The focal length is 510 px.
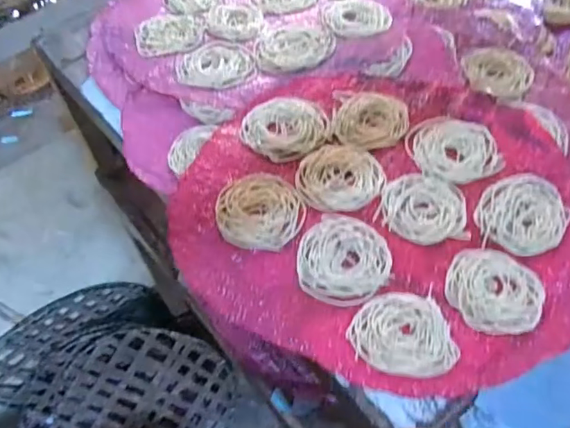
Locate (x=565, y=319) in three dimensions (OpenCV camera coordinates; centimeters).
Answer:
(21.9, 8.2, 40.0)

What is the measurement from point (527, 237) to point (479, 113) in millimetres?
138

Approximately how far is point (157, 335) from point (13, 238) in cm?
43.7

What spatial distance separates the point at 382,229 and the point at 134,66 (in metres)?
0.33

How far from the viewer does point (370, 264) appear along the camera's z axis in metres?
0.43

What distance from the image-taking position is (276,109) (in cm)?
51.7

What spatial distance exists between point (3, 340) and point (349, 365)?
937mm

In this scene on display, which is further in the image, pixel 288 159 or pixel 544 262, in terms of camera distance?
pixel 288 159

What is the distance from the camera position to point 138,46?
1.928 ft

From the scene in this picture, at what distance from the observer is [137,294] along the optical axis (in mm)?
1232

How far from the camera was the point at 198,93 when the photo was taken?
1.758 ft

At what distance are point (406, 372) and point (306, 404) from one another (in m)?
0.25

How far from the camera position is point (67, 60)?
583 millimetres

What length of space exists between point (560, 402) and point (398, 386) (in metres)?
0.33

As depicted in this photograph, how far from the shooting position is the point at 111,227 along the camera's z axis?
104.2 cm

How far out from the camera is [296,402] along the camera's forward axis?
59.4 cm

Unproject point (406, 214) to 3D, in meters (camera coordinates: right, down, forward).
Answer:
(0.106, 0.000, 0.451)

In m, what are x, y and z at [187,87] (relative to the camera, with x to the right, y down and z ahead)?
(-0.102, -0.132, 0.542)

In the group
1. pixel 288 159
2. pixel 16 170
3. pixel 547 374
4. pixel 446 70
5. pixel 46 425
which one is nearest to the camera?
pixel 288 159

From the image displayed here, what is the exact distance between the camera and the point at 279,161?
485 millimetres

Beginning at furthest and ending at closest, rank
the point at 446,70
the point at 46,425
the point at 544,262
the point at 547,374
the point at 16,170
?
the point at 46,425
the point at 16,170
the point at 547,374
the point at 446,70
the point at 544,262

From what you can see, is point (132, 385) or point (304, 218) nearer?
point (304, 218)

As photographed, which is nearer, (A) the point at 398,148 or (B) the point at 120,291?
(A) the point at 398,148
